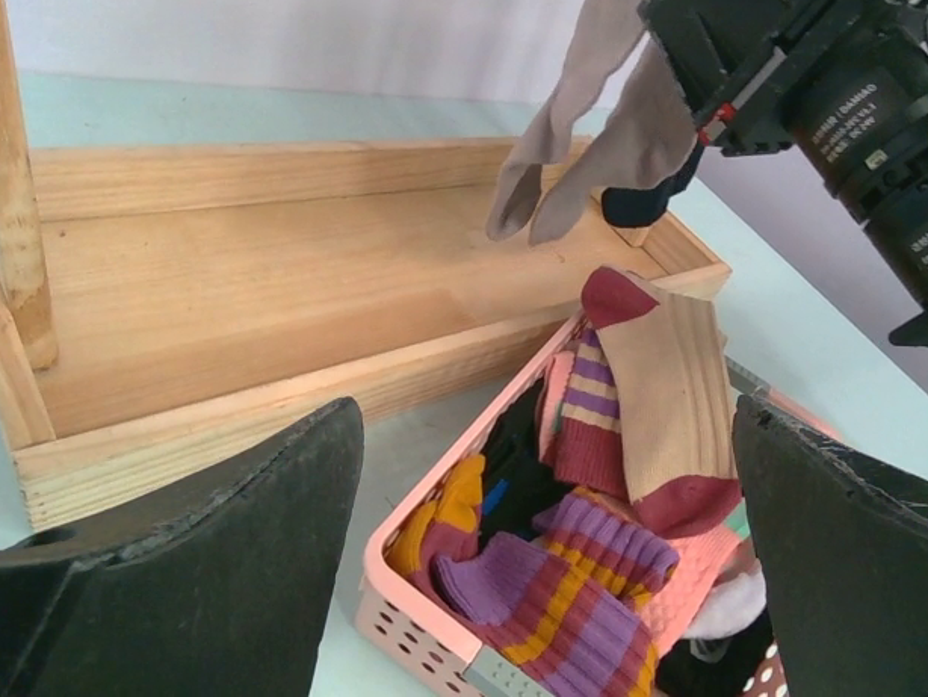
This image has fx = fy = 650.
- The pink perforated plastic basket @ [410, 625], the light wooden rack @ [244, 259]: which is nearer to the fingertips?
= pink perforated plastic basket
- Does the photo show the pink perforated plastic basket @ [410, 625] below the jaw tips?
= yes
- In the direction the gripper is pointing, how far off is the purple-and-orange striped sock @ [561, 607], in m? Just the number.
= 0.020
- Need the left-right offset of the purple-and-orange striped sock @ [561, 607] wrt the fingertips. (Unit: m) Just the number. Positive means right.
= 0.005
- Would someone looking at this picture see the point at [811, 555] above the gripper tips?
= no
